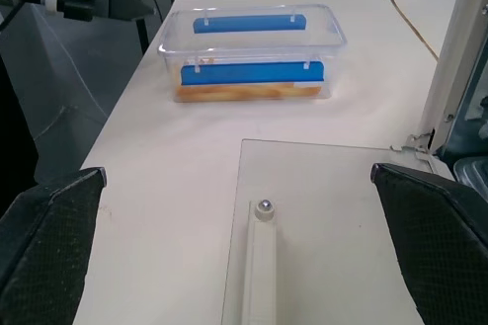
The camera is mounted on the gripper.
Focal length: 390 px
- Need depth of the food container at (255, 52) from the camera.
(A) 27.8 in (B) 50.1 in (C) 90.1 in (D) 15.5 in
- D
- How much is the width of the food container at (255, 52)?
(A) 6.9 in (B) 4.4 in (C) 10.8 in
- A
